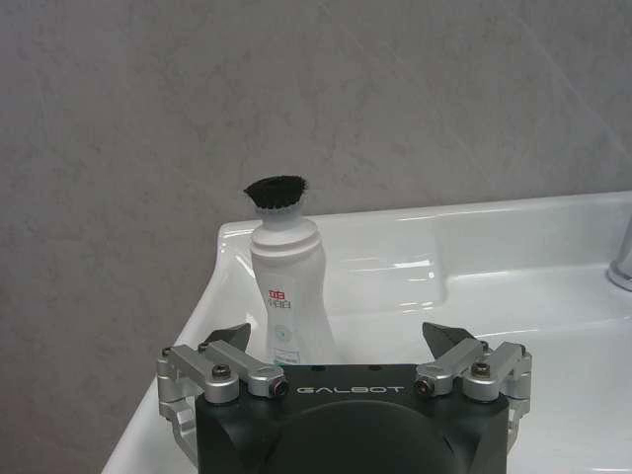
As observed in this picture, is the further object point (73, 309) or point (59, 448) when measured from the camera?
point (59, 448)

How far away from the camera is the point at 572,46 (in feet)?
1.123

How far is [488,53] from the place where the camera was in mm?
345

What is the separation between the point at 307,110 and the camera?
366 millimetres

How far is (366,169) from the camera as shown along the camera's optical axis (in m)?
0.387

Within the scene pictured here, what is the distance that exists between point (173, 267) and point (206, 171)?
0.118 metres

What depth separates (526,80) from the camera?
35.4cm

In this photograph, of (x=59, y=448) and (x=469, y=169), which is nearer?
(x=469, y=169)

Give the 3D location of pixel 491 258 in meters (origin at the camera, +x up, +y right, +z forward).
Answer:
(-0.016, 0.175, 0.389)

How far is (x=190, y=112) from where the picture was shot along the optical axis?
36.7 cm

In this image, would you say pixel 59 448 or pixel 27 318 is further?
pixel 59 448

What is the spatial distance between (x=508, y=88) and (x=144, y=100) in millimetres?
338

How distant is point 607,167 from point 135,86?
46.5cm

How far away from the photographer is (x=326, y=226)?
1.278ft

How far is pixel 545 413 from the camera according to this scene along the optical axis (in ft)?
0.907

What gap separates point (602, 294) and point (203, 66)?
41.8cm

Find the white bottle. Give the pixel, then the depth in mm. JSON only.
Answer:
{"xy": [283, 288], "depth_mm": 212}

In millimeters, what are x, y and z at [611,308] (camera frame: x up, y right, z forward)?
(-58, 256, 335)
